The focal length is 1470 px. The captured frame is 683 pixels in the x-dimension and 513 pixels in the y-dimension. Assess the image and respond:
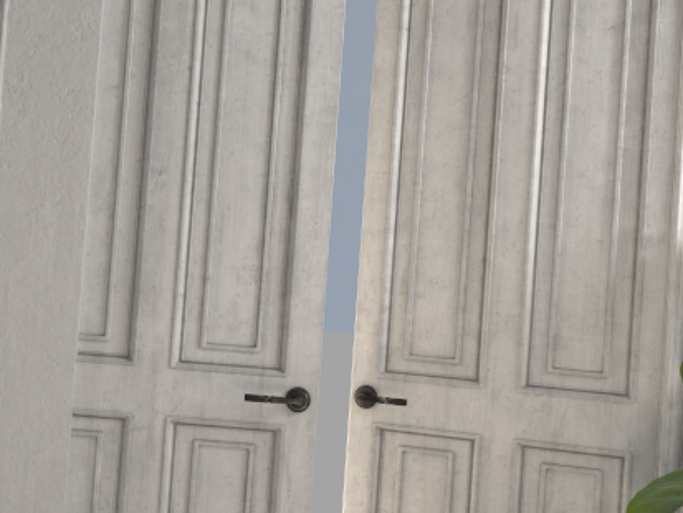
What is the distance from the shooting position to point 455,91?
5056 millimetres

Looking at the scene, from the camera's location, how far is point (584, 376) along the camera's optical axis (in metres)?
4.85

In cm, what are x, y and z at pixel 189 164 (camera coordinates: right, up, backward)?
(-49, 30, -472)

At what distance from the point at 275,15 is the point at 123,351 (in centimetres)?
120

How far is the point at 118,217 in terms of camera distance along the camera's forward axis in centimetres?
472

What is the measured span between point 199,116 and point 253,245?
46 centimetres

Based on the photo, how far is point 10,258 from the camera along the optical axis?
4.68 metres

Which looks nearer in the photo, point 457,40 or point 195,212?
point 195,212

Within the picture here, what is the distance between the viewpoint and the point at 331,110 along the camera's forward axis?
4.74 m

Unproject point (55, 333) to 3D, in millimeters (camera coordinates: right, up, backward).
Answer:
(-922, -249, -4676)

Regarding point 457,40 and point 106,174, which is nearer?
point 106,174

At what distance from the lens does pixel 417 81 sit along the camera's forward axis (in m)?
5.11

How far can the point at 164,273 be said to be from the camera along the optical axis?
4.71 meters

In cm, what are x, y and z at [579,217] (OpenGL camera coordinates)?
(77, 13, -488)

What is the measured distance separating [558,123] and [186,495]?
1.72 metres

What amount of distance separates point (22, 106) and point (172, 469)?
1271 millimetres

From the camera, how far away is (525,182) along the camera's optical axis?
4930 millimetres

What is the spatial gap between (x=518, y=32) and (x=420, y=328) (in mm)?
1050

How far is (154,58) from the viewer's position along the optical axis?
473cm

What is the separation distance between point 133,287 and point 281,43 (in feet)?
3.04
